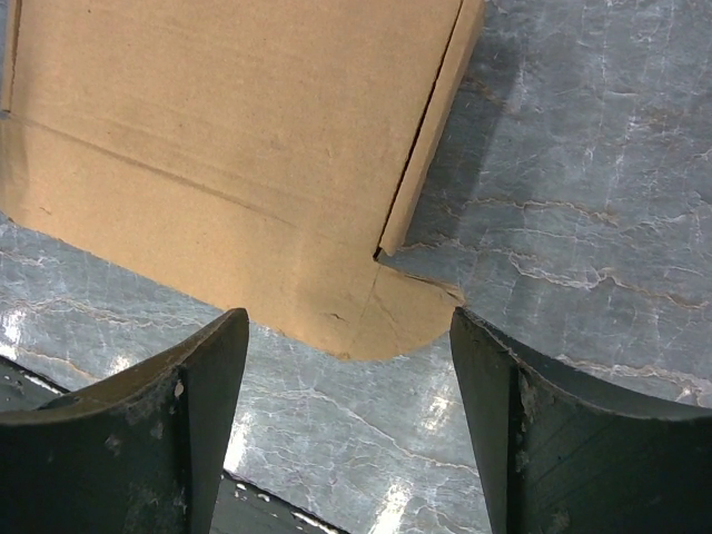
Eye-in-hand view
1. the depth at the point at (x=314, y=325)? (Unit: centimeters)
17.7cm.
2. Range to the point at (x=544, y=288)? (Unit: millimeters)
197mm.
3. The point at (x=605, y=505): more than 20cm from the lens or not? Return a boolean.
False
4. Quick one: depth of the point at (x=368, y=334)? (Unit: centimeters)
17.4cm.
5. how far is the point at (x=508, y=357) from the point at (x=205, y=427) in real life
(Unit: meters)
0.075m.
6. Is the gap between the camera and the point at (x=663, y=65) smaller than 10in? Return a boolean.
True
